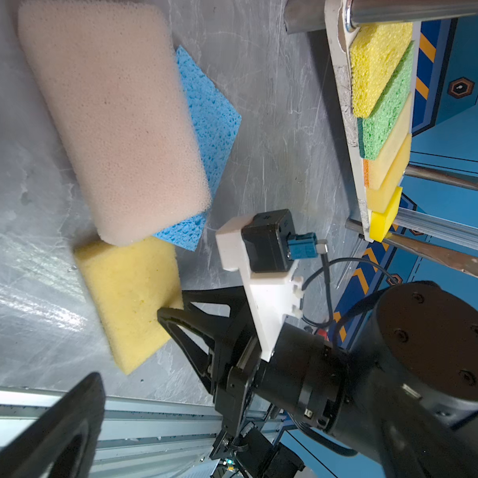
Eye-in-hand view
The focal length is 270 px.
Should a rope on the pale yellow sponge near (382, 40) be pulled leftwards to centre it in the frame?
yes

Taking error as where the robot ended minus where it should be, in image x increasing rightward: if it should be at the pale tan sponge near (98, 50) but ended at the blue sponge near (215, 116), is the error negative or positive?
positive

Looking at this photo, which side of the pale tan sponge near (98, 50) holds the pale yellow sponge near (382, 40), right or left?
right

